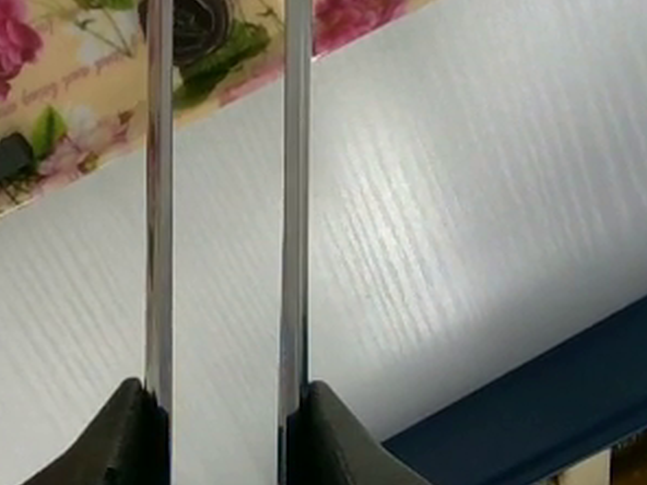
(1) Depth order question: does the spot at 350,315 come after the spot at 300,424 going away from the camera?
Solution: Yes
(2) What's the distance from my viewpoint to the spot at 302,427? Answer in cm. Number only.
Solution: 12.5
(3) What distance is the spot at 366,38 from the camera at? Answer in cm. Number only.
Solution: 26.7
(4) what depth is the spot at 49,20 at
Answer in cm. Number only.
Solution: 25.6
